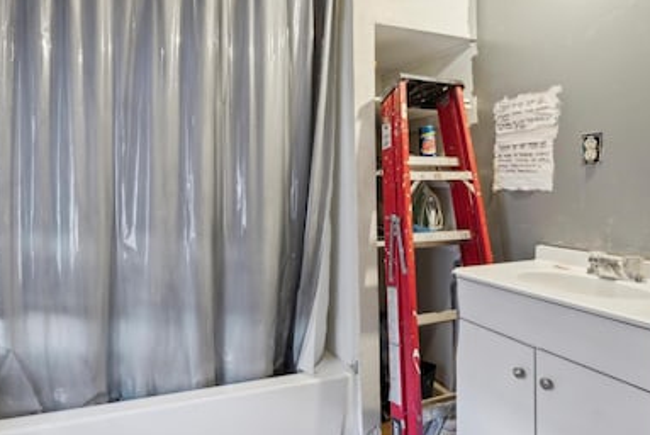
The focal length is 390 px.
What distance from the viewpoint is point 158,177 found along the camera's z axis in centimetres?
132

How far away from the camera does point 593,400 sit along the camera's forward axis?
1047mm

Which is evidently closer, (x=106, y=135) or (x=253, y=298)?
(x=106, y=135)

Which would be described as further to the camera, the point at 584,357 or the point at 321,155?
the point at 321,155

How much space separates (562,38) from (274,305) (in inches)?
57.4

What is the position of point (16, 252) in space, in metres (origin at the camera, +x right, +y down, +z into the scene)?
(-0.99, 0.11, 1.15)

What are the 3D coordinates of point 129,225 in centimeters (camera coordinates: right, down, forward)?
(-71, 2, 133)

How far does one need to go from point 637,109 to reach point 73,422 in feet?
6.53

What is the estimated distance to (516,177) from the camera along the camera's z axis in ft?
5.37

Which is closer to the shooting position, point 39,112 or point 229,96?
point 39,112

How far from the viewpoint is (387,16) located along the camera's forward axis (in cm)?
157

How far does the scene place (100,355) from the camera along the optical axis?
132 centimetres

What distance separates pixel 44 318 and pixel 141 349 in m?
0.34

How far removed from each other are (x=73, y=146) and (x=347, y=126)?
101cm

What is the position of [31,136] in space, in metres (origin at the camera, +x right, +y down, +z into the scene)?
(-0.96, -0.26, 1.15)

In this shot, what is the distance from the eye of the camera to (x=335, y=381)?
1.58m

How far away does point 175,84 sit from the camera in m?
1.31

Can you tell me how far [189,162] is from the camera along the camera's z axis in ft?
4.52

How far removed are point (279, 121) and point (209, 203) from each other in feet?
1.38

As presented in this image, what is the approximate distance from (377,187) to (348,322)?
573mm

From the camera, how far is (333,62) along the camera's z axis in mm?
1625
